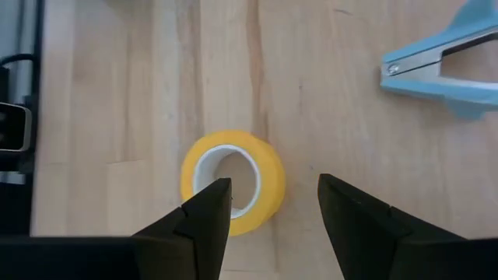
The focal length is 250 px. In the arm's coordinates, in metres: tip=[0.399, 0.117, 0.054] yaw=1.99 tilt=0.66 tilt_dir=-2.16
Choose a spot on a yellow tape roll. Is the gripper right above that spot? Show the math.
Yellow tape roll: pixel (226, 142)
Spot straight below the gripper: (298, 185)
Error right in the image: about -0.037 m
Error up in the image: about 0.025 m
Image right, in the arm's axes = (cos(yaw), sin(yaw)) = (cos(1.99), sin(1.99)) = (-0.407, 0.913)
Image up, in the arm's axes = (-sin(yaw), cos(yaw)) = (-0.913, -0.407)
Move = error right * image right + error up * image up = -0.037 * (-0.407, 0.913) + 0.025 * (-0.913, -0.407) = (-0.008, -0.044) m
Goal = tip + move = (0.399, 0.117) + (-0.008, -0.044) = (0.391, 0.073) m
Length of the move = sqrt((-0.008)^2 + (-0.044)^2) = 0.045 m
Lined up (within 0.02 m)? 0.045 >= 0.02, so no
